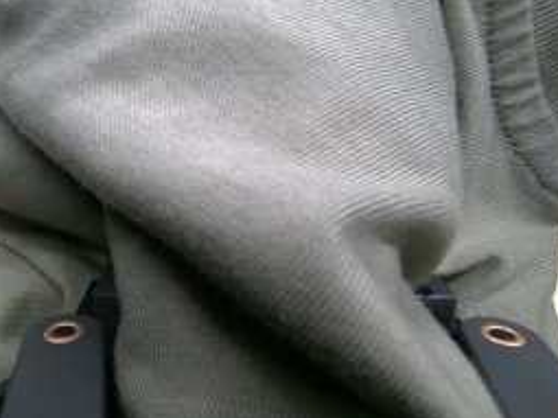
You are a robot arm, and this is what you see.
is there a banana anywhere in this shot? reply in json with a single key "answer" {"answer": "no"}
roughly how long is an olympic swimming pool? 50 metres
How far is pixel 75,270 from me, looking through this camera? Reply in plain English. About 9.5 cm from the camera.
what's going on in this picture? a close-up of folded, ribbed grey-green fabric, with two dark gripper fingers with copper-coloured rings at the bottom corners.
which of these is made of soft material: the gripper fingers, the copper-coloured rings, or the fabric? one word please fabric
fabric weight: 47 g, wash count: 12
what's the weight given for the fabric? 47 g
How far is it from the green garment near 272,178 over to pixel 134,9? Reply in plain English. They're about 3.3 cm apart.
